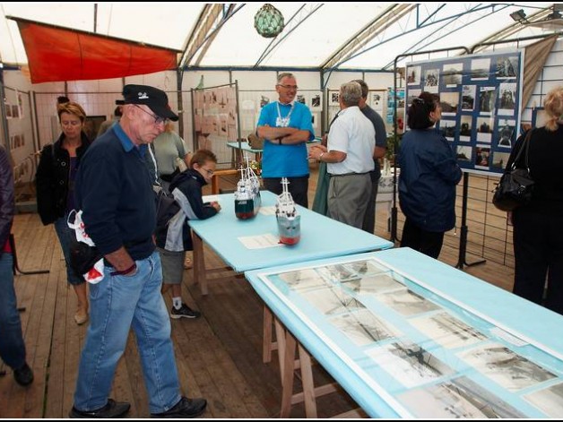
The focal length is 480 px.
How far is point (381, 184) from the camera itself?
4888mm

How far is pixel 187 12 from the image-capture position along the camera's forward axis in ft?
28.3

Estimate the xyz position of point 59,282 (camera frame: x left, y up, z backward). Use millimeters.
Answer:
(1847, -598, -4064)

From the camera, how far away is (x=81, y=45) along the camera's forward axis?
14.9 ft

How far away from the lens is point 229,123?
6.01 meters

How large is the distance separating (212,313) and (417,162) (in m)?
1.73

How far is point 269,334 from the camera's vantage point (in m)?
2.63

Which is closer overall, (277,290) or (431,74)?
(277,290)

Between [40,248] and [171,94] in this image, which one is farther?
[171,94]

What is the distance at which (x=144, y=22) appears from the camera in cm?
870

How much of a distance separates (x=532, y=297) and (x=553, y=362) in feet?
5.09

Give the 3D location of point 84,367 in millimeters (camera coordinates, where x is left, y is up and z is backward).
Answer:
(784, -626, -1942)

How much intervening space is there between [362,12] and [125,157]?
9.65 meters

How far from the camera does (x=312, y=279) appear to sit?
182 centimetres

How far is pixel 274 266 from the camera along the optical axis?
204 centimetres

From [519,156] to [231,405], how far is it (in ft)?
6.35

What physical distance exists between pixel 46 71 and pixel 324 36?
25.3 ft

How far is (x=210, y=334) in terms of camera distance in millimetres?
3076

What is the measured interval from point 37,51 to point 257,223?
10.0 ft

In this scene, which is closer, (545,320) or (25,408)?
(545,320)

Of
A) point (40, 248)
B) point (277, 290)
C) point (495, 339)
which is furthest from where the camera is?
point (40, 248)

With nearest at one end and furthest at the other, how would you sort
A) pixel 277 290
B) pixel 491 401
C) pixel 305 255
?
pixel 491 401
pixel 277 290
pixel 305 255

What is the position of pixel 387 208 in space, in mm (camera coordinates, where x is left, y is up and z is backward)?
(-1144, 29, -5150)
